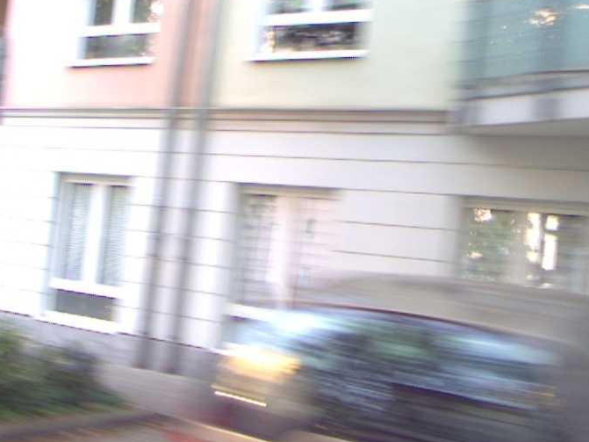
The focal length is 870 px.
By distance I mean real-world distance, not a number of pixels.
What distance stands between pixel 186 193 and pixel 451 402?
8303 millimetres

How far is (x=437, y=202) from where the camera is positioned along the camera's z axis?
9143 mm

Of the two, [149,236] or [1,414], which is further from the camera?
[149,236]

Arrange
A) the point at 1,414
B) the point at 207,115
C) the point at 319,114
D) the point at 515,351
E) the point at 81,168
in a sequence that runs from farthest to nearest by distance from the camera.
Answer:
the point at 81,168 → the point at 207,115 → the point at 319,114 → the point at 1,414 → the point at 515,351

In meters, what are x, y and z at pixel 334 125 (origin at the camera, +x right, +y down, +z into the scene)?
(0.43, -1.02, 9.85)

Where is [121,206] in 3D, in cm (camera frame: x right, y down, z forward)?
(-234, -19, 1165)

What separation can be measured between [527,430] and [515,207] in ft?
21.5

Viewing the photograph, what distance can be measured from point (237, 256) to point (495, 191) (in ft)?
10.8

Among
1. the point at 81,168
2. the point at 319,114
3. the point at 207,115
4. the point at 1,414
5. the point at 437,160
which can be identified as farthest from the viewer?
the point at 81,168

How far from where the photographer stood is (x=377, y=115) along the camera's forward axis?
9572 mm

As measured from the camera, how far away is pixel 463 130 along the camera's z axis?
879 cm

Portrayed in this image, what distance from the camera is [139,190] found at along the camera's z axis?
36.7 ft

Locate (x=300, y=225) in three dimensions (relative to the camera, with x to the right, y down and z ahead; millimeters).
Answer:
(64, 52, 10196)

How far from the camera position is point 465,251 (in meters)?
9.13

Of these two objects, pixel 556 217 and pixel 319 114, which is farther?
pixel 319 114

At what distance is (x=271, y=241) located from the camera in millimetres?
10389

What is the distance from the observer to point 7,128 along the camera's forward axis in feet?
41.4

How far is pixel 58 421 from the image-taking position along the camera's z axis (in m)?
6.95

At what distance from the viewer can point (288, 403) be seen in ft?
10.7

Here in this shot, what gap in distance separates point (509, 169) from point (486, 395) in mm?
6305

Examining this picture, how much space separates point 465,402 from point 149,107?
8966 mm

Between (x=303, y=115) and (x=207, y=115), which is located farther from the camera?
(x=207, y=115)

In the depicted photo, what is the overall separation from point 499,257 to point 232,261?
326 cm
